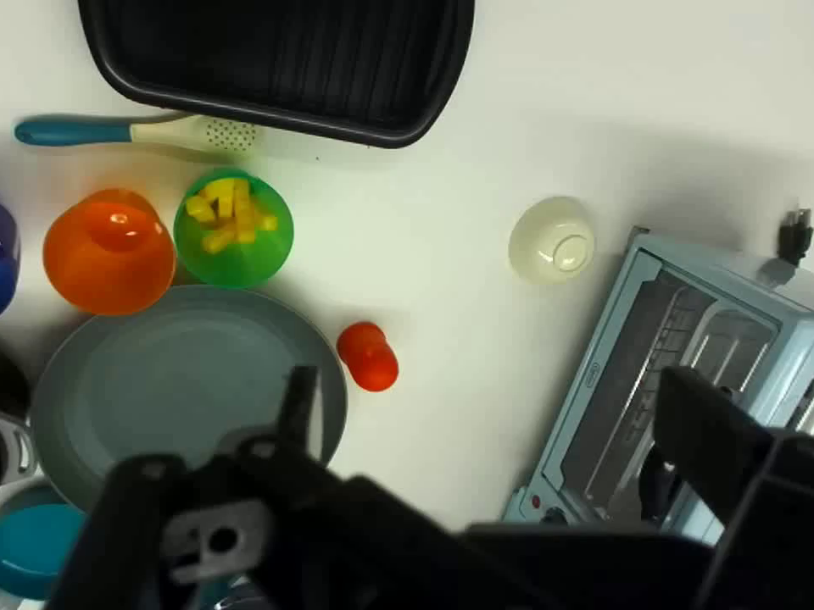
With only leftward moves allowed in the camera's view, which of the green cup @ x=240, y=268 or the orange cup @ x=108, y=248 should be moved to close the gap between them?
the green cup
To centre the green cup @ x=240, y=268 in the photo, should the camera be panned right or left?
left
